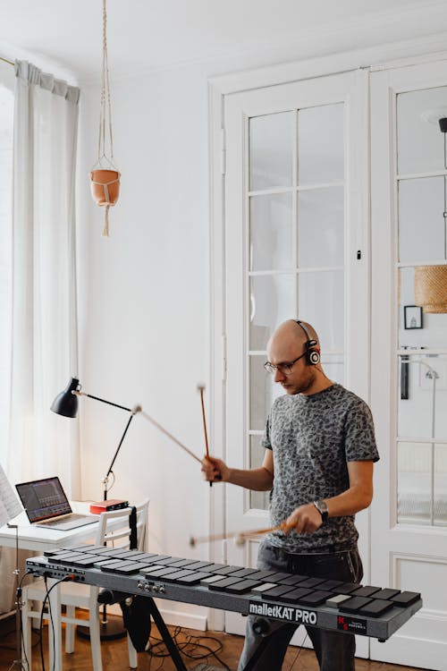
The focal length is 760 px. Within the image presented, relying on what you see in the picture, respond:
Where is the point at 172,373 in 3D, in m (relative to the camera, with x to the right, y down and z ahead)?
(-0.27, 0.20, 4.08)

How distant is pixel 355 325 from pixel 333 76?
1208 mm

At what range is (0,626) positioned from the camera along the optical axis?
12.6ft

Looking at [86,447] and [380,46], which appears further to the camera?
[86,447]

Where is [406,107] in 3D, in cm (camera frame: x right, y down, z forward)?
(85, -106, 356)

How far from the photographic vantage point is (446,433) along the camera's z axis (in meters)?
3.46

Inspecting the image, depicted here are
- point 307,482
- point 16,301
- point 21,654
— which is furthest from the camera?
point 16,301

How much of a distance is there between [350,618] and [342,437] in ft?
1.73

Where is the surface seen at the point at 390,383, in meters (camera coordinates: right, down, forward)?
(0.78, 0.22, 3.57)

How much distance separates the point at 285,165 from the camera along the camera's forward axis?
383 cm

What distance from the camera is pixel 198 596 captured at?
92.0 inches

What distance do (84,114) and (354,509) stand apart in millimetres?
3043

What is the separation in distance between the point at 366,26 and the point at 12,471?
9.13 feet

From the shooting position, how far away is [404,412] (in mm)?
3553

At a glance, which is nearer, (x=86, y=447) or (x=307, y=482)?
(x=307, y=482)

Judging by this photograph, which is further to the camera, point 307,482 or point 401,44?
point 401,44

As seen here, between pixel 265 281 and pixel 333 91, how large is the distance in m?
0.98

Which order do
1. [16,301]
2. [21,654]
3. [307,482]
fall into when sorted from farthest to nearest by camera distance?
1. [16,301]
2. [21,654]
3. [307,482]

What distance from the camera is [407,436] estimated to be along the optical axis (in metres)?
3.55

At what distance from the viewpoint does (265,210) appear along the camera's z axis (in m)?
3.89

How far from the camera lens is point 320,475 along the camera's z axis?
235 centimetres

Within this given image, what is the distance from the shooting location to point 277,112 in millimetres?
3840

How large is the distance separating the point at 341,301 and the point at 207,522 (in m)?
1.33
